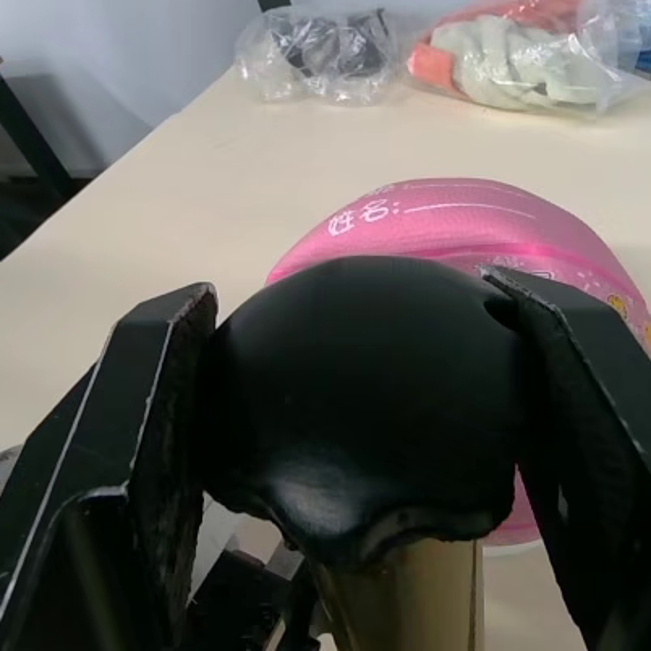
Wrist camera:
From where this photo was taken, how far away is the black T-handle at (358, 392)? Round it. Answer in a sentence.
The black T-handle at (358, 392) is at a depth of 7 cm.

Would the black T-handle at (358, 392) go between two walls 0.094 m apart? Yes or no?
yes

